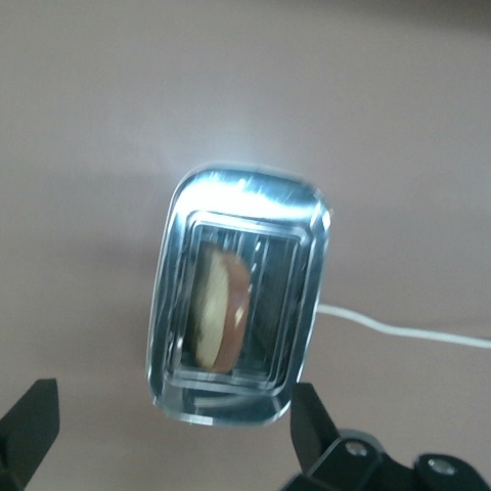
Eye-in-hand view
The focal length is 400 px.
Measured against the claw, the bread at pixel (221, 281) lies right.
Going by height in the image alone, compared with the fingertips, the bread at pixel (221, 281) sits higher.
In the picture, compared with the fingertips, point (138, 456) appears lower.
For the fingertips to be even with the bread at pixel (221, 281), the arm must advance 17.9 centimetres.
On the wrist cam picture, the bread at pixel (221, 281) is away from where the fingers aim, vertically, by 0.9 centimetres up.
